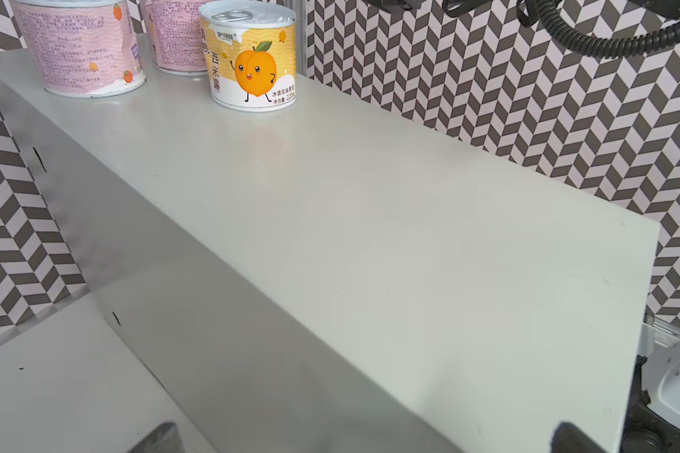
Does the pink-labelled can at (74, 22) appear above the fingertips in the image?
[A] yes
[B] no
[A] yes
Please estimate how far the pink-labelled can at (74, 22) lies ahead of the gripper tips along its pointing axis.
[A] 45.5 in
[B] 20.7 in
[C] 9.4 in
[C] 9.4 in
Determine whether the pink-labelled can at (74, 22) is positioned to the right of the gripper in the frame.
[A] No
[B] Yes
[A] No
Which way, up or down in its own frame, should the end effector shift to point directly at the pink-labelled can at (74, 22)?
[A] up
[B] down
[A] up
